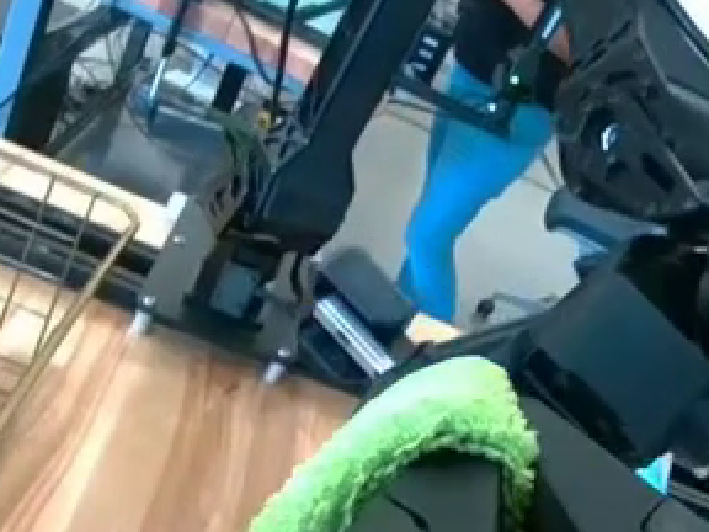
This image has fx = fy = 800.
(1) Is the camera more than 70 cm away from the surface at (20, 513)? Write 1 for yes and 0 for no.
Solution: 0
(2) Where along the depth axis is the surface at (230, 508), counting from the camera? No need to be exact.
Solution: About 50 cm
(3) Guess how far the surface at (134, 205) is from the lens. No need to be exact.
Solution: About 76 cm
(4) What's the z-distance of the surface at (572, 397) from the camera? No need to be exact.
Solution: About 28 cm
(5) What's the depth of the surface at (567, 395) in this frame? No need to be exact.
Solution: About 28 cm
(6) How far off is the surface at (227, 397) from whoever took this picture? No need to be exact.
Solution: About 59 cm
(7) distance from the surface at (572, 397) to the surface at (45, 43)? No need to be exact.
Solution: About 163 cm
